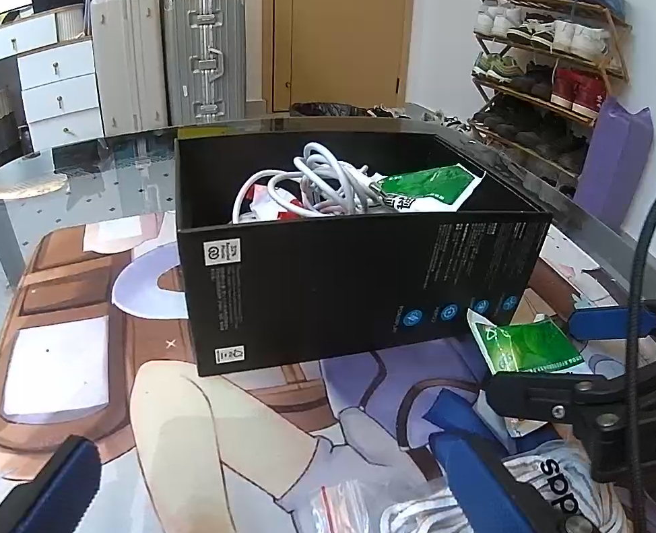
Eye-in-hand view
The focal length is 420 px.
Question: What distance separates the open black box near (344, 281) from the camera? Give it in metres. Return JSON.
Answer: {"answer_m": 0.17}

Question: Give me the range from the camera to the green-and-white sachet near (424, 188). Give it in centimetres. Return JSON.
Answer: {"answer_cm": 21}

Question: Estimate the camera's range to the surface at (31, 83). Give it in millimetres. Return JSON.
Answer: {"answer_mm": 1313}

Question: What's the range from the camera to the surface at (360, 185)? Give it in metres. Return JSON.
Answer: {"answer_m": 0.20}

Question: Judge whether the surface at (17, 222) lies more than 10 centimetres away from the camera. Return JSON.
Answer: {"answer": true}

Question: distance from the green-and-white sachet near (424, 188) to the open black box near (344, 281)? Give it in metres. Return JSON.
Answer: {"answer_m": 0.08}

